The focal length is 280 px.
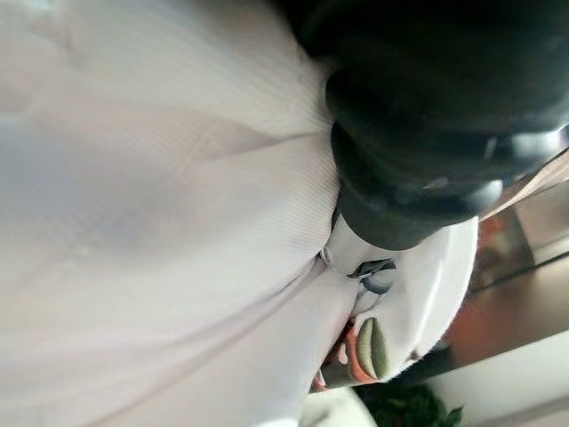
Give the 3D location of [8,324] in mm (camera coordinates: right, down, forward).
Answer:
(-70, 23, 68)

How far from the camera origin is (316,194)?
2.96 inches

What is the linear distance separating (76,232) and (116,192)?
0.013 meters

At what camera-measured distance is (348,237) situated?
0.290 ft

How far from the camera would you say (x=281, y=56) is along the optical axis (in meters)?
0.060

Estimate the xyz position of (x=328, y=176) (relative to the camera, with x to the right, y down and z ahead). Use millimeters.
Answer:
(9, -14, 74)

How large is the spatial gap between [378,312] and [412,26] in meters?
0.080

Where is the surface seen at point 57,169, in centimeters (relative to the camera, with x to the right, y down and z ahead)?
(-5.3, -1.4, 6.3)

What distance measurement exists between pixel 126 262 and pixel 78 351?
0.030m

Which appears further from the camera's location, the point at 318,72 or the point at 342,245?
the point at 342,245

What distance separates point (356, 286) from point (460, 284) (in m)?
0.031

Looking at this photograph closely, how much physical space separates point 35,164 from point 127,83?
27mm

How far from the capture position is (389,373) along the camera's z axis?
0.098 meters

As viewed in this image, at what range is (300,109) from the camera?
0.067 meters

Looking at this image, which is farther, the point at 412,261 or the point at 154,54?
the point at 412,261

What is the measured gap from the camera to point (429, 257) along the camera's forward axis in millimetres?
81

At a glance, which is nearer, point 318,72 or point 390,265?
point 318,72

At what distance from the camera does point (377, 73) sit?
0.181ft

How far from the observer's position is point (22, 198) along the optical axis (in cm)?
6.1

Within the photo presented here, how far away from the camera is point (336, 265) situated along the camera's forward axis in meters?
0.099
